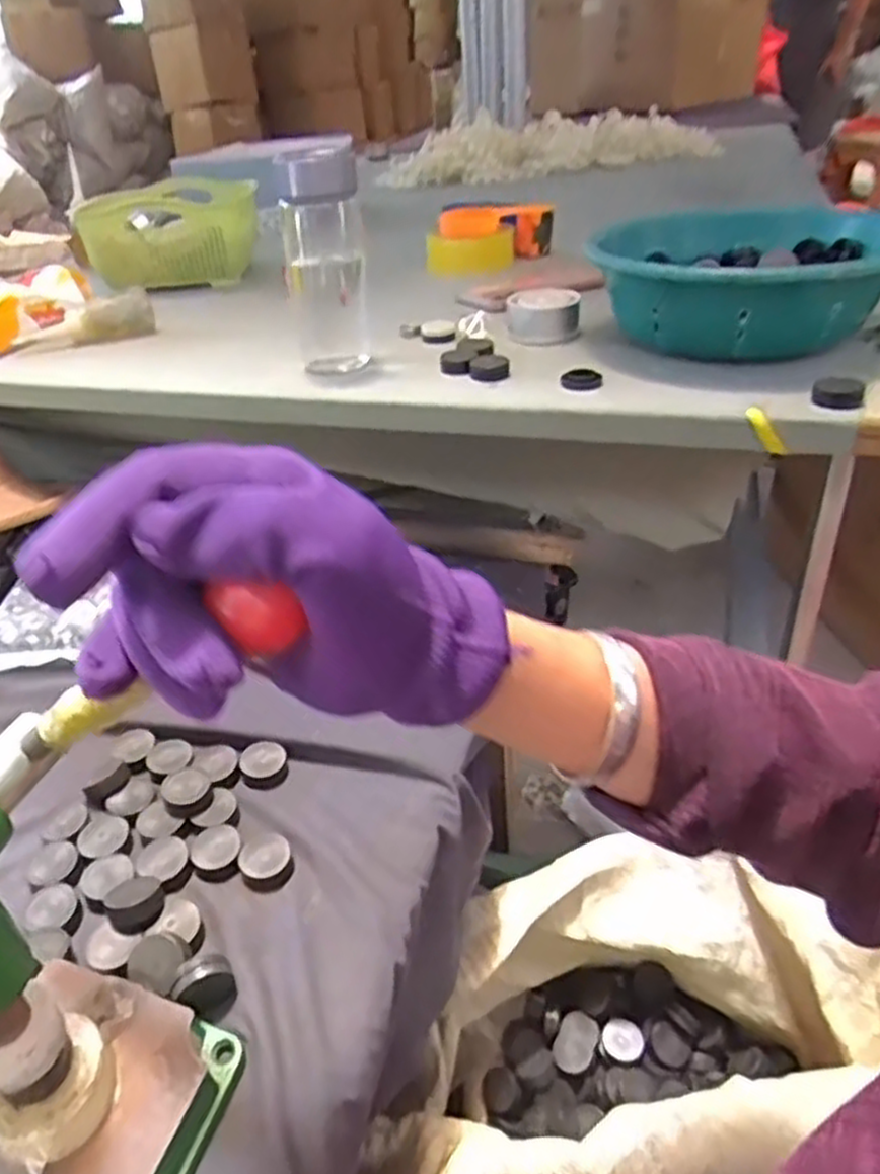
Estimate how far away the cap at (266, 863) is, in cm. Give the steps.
Opposite edges: (265, 833), (265, 893)
Actual size ≈ 3.8 cm
Size in pixels = 893 - 833 = 60 px
Focal length ≈ 780 px
Distance = focal length · actual size / size in pixels = 780 · 3.8 / 60 = 49.4 cm
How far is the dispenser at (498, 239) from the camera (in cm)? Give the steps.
Opposite edges: (427, 239), (551, 239)
Actual size ≈ 17.0 cm
Size in pixels = 551 - 427 = 124 px
Distance = focal length · actual size / size in pixels = 780 · 17.0 / 124 = 106.9 cm
